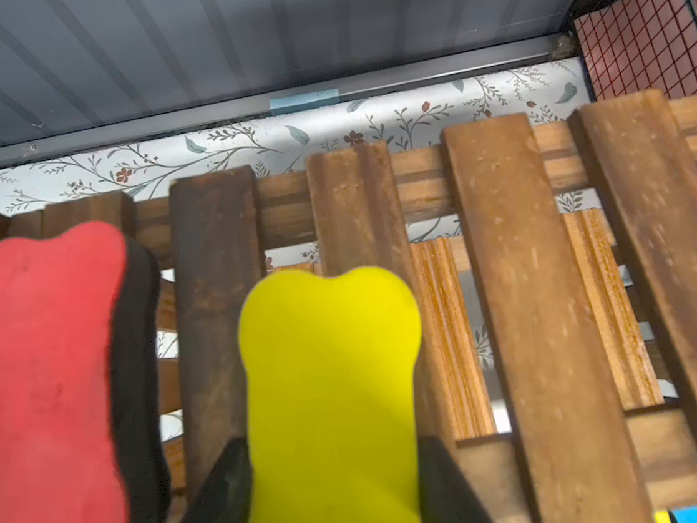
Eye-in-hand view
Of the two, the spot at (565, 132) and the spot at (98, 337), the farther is the spot at (565, 132).
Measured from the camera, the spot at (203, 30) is 35.5 cm away.
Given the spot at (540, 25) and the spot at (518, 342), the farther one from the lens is the spot at (540, 25).
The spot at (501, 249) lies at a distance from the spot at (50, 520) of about 11.3 cm.
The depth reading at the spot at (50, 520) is 8.2 cm.
